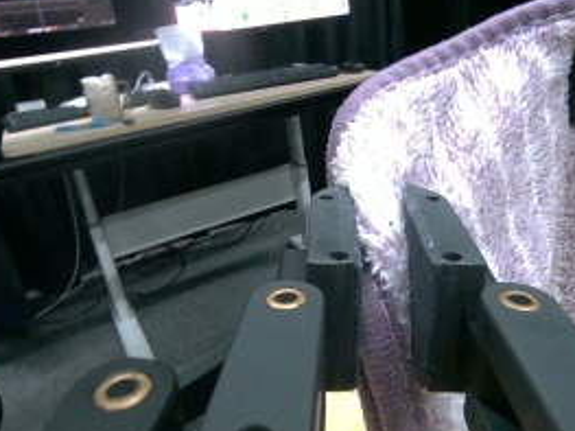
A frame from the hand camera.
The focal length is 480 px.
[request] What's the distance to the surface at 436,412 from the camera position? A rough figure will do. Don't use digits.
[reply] Ten centimetres
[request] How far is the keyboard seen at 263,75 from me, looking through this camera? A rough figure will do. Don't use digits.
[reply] One hundred forty-five centimetres
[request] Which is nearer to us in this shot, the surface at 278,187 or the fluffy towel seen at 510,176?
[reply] The fluffy towel seen at 510,176
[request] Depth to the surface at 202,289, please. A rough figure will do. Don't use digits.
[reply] One hundred eighty-two centimetres
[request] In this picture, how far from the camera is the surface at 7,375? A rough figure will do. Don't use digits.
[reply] One hundred fifty-four centimetres
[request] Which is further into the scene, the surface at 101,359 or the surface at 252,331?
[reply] The surface at 101,359
